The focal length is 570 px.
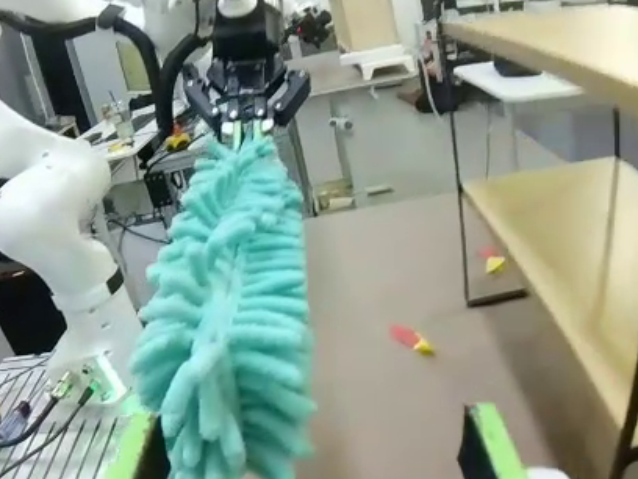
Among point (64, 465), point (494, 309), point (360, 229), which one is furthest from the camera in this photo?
point (360, 229)

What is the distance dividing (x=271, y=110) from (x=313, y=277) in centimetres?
34.9

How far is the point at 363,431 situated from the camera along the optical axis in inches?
20.96

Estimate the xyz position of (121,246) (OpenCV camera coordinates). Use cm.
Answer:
(-88.0, 2.9, 240.8)

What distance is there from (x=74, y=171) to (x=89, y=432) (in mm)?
408

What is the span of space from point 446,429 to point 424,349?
12.7cm

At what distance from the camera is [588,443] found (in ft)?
1.471

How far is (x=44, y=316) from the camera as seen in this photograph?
7.096ft

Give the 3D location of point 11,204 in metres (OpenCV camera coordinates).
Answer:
(-0.411, -0.049, 0.679)

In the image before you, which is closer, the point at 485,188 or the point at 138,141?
the point at 485,188

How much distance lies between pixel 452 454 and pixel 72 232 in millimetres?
589

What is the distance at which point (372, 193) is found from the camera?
3.342 metres

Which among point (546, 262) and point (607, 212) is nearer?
point (546, 262)

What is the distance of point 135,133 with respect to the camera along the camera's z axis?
2.429 metres

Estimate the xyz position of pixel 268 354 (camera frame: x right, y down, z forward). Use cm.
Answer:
(-1.8, 4.0, 19.4)

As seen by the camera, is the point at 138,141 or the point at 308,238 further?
the point at 138,141

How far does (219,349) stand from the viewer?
0.601 ft

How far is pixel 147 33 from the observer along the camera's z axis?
63.5 cm

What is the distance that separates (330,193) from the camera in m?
3.367

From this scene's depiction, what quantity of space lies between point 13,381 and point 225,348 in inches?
38.50

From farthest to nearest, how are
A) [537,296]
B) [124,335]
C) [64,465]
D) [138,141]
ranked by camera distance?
[138,141], [124,335], [64,465], [537,296]

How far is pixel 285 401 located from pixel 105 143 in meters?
2.470

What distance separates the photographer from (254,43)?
0.542 meters
